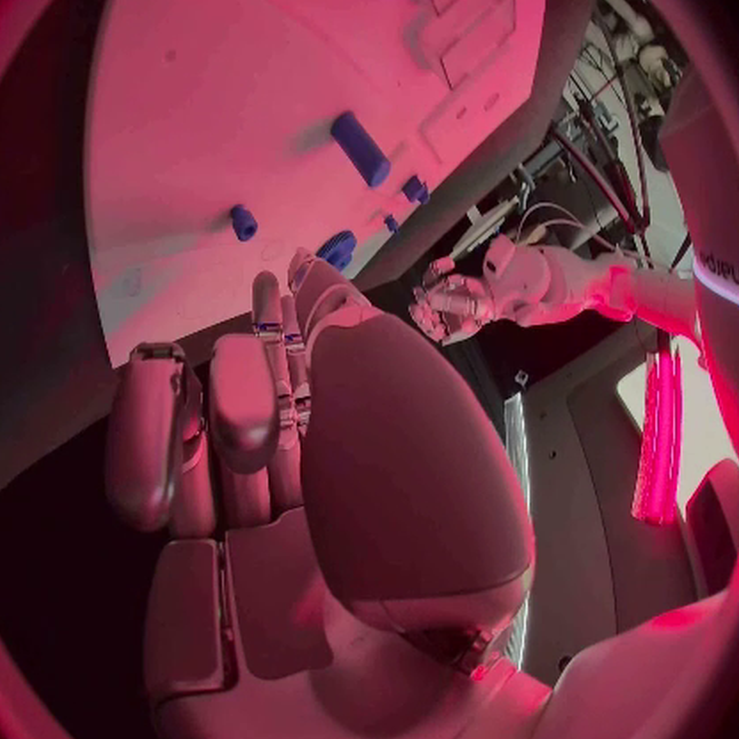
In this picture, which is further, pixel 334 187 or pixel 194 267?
pixel 334 187

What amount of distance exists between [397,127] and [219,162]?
0.453 ft

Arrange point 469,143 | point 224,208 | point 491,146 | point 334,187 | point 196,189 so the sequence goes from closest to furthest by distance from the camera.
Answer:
point 196,189
point 224,208
point 334,187
point 469,143
point 491,146

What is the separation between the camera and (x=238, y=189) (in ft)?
0.361

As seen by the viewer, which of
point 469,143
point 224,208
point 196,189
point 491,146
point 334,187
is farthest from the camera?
point 491,146

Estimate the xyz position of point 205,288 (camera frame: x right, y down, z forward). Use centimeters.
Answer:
(-13.1, -5.2, 15.8)

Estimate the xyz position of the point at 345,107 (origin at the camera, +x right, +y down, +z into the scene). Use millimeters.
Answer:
(-11, -126, 110)

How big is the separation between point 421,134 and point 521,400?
3.580m

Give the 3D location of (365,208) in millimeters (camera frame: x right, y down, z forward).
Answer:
(-3, -142, 240)

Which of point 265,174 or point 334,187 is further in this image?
point 334,187

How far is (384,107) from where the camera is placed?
0.128 metres

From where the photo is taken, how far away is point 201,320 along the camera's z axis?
19.0cm

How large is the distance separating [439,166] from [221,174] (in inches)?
10.42

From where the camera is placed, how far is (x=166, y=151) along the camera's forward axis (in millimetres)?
61

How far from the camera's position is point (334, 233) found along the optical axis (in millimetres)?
245

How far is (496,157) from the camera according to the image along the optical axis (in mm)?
372

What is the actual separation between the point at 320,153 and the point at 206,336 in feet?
0.643

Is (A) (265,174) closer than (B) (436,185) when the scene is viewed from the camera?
Yes

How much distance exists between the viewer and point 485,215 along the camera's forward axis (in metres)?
1.405

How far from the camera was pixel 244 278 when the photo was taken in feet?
0.628

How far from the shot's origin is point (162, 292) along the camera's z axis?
12.2 cm

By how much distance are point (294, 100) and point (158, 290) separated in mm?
129

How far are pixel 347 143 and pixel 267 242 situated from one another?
0.100 m
